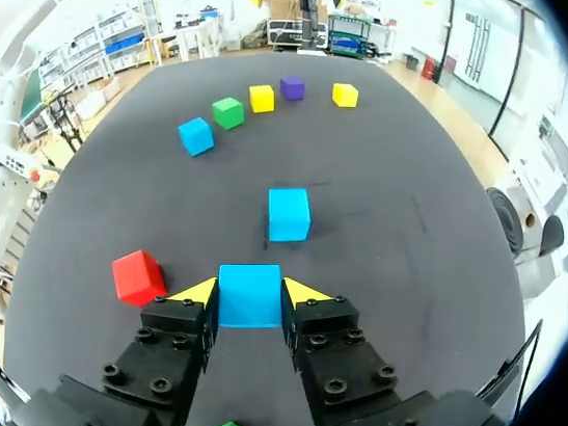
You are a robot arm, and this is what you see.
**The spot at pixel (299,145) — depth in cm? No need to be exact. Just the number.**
25

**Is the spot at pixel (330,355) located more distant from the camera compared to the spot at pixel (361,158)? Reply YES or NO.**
NO.

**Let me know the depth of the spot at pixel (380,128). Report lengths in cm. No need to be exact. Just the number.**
29

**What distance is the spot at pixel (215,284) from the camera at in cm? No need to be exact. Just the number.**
9

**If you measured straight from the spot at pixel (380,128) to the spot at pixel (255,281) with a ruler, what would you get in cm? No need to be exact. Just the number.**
30

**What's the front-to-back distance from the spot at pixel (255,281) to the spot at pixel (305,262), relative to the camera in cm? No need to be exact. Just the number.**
7

